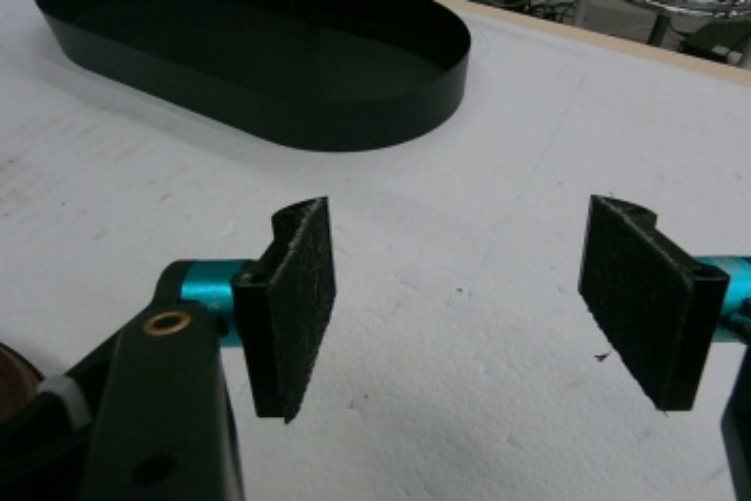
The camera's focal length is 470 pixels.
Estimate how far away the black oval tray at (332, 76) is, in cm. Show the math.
Real span ≈ 21.8 cm
Edges: (105, 76), (465, 76)
Span in the image = 465 − 105 = 360 px
Depth = focal length × real span ÷ span in the image = 470 × 21.8 ÷ 360 = 28.5 cm
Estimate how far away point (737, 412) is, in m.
0.07
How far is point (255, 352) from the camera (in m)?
0.08
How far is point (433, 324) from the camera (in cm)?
17.7
